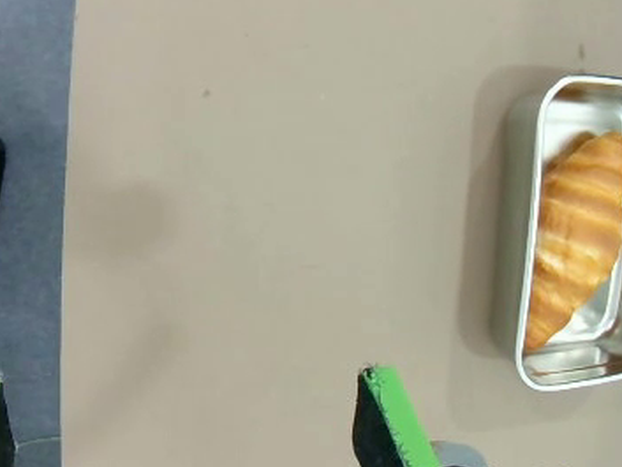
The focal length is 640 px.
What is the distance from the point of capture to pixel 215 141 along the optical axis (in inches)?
13.88

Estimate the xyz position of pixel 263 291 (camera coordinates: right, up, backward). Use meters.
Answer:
(-0.028, -0.034, -0.376)

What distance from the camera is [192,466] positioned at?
1.281 ft

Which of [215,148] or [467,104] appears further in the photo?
[467,104]

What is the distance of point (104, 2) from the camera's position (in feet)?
1.059

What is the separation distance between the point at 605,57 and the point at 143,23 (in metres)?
0.300

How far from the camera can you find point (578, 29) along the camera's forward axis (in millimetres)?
386

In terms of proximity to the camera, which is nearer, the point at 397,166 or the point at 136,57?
the point at 136,57

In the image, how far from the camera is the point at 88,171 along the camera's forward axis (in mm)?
340

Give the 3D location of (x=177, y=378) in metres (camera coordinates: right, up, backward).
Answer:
(-0.080, -0.088, -0.376)

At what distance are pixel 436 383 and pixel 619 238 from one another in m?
0.153

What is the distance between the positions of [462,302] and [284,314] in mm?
117

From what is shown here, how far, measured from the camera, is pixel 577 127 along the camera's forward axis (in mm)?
398

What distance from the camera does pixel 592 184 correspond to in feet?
1.236

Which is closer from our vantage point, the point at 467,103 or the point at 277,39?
the point at 277,39

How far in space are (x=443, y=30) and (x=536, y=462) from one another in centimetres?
31.8

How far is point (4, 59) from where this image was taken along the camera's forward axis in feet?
3.437
